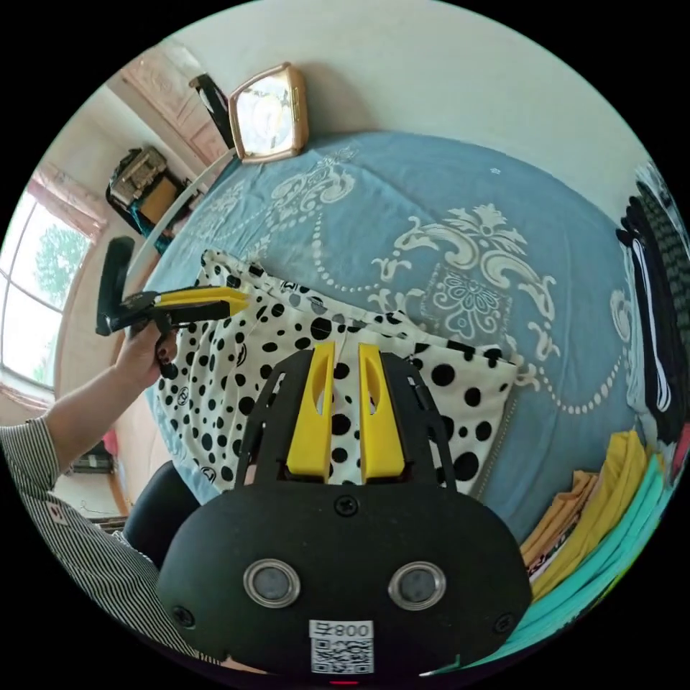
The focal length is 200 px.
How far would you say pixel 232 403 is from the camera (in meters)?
0.297

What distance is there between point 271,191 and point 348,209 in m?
0.320

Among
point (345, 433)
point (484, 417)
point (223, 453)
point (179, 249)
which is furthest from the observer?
point (179, 249)

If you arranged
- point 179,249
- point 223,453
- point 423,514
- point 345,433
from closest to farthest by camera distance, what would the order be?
point 423,514 → point 345,433 → point 223,453 → point 179,249

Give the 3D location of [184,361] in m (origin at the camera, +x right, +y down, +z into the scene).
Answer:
(-0.353, 0.026, 0.348)

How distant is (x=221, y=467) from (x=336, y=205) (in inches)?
21.96

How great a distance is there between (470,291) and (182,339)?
0.544 m

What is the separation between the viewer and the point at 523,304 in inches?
8.67

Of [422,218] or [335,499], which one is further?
[422,218]

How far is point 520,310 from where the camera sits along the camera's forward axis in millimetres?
220

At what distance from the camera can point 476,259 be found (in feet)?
0.841

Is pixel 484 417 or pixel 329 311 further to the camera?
pixel 329 311

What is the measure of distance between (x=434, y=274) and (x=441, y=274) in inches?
0.43

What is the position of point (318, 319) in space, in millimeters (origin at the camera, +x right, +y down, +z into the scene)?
(-43, -44, 287)

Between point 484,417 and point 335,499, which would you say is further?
point 484,417

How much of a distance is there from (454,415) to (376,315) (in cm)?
16.1

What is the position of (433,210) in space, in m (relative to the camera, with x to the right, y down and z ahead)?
(0.155, -0.255, 0.296)

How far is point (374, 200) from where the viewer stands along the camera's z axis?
34.0 cm

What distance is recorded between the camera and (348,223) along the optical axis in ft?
1.117

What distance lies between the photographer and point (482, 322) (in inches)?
9.26

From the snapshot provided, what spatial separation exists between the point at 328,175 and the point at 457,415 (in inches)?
23.47

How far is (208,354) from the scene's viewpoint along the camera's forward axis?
0.341 metres

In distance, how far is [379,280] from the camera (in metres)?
0.293
